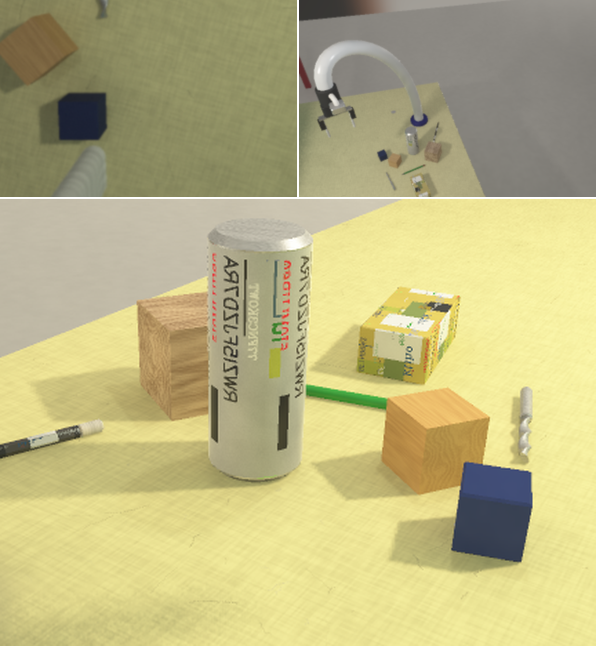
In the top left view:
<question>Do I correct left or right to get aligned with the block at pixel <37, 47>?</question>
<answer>left</answer>
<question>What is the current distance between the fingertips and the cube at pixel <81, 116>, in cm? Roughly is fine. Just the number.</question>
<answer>29</answer>
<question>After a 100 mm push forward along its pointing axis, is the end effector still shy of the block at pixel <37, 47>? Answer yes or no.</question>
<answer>Yes.</answer>
